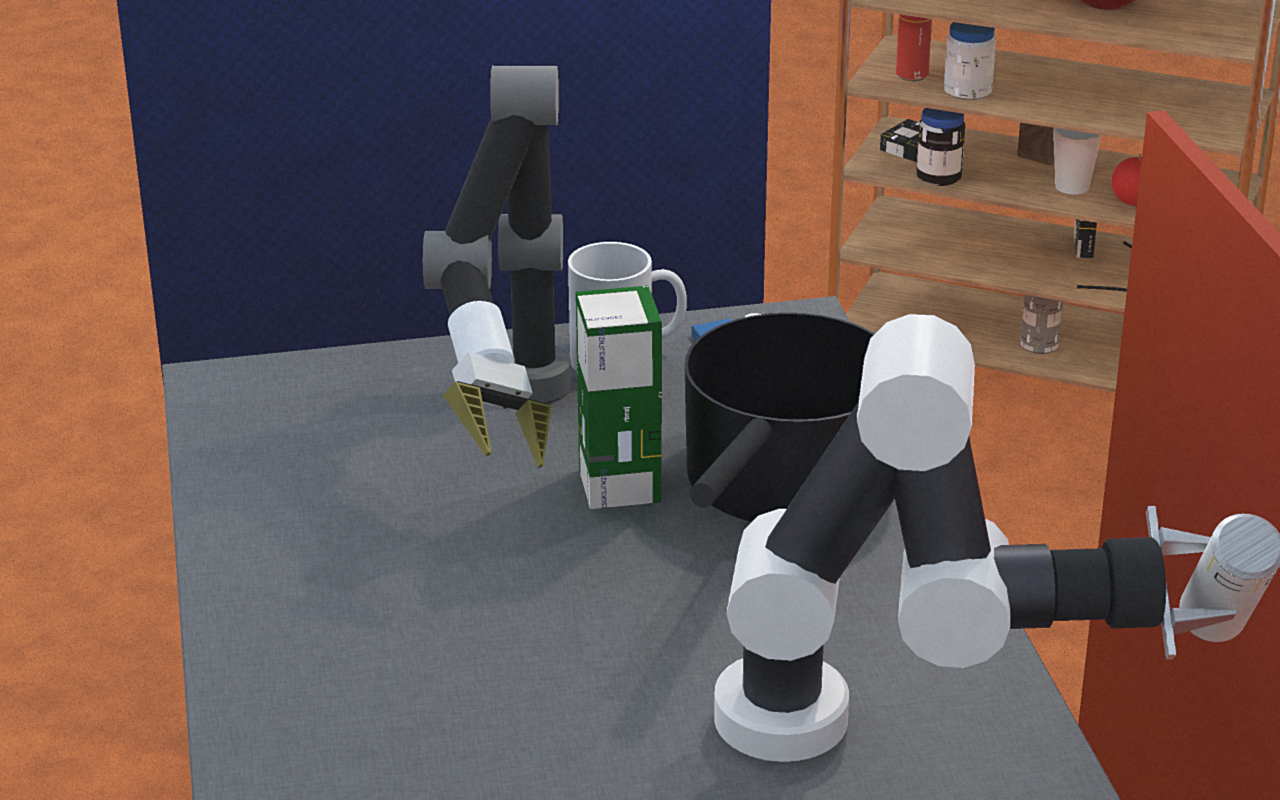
[INFO] the can at <1233, 573> ↔ the box at <619, 396> distance: 0.63 meters
[INFO] depth of the point at <458, 397>: 2.15 meters
[INFO] deeper object, the pot at <771, 385> vs the can at <1233, 573>: The pot
[INFO] the box at <619, 396> camera depth: 2.21 meters
[INFO] the point at <1140, 227> depth (from camera): 2.64 meters
[INFO] the point at <487, 378> or the point at <593, 133> nearer camera: The point at <487, 378>
[INFO] deeper object, the point at <42, 299> vs the point at <654, 371>: The point at <42, 299>
[INFO] distance camera to the point at <826, 628>: 1.88 meters
